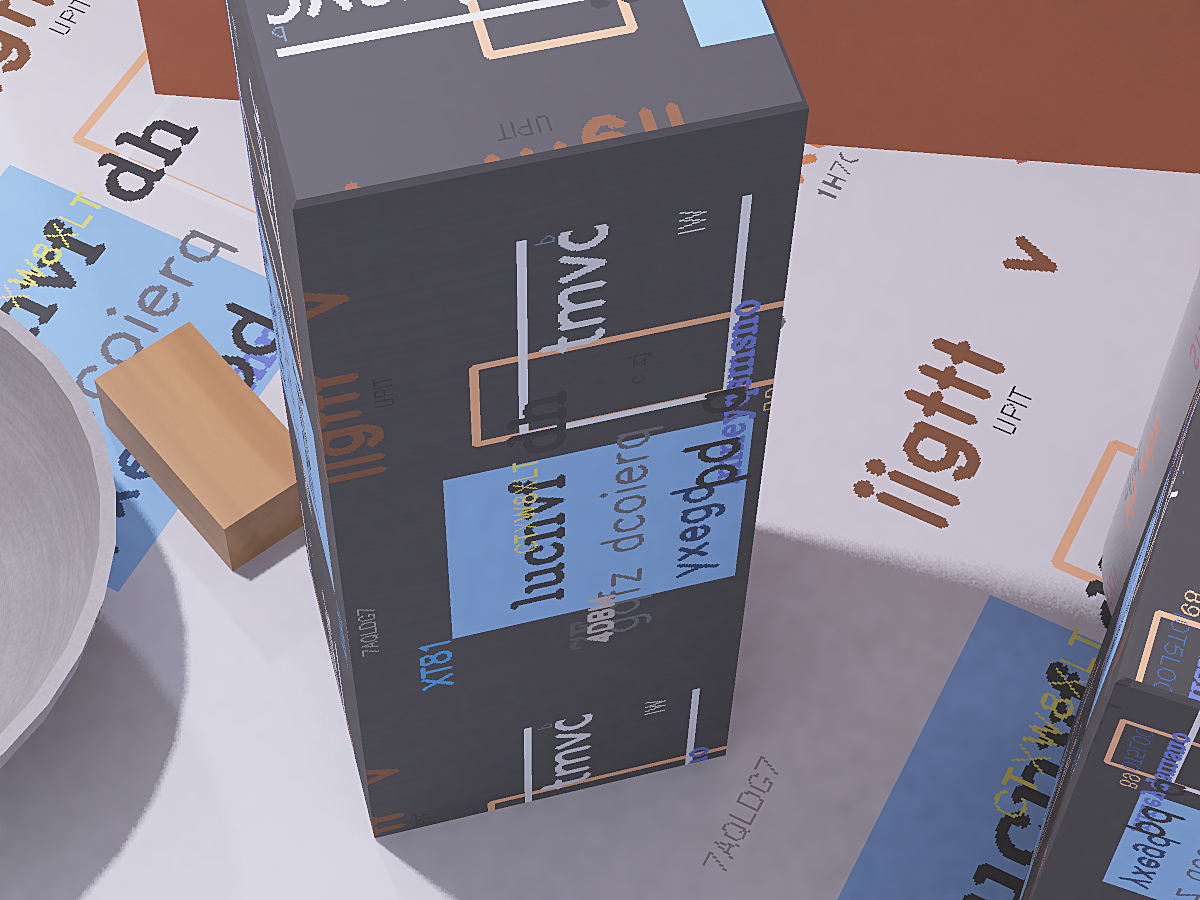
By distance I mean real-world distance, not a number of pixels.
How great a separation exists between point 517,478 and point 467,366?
33 mm

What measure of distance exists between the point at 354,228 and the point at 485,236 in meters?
0.019

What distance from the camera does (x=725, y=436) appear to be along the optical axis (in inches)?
15.95

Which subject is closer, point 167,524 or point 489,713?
point 489,713

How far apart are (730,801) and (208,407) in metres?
0.133

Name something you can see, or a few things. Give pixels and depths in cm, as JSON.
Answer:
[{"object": "block", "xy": [205, 443], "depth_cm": 52.1}]

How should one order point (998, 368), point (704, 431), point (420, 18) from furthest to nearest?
point (998, 368)
point (704, 431)
point (420, 18)

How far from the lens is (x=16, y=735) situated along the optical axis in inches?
17.97

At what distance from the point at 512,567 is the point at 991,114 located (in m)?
0.206

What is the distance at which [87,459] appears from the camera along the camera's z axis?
49.3cm

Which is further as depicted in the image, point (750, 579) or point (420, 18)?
point (750, 579)

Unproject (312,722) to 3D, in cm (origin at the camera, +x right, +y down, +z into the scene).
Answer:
(-5.6, 5.3, 50.5)

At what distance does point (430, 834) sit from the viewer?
49.3 cm

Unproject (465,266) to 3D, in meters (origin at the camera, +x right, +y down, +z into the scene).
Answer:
(-0.018, -0.025, 0.351)

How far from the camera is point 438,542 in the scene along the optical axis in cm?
40.9

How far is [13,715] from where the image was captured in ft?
1.587

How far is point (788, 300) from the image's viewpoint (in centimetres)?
56.4

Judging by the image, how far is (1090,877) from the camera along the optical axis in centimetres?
40.6
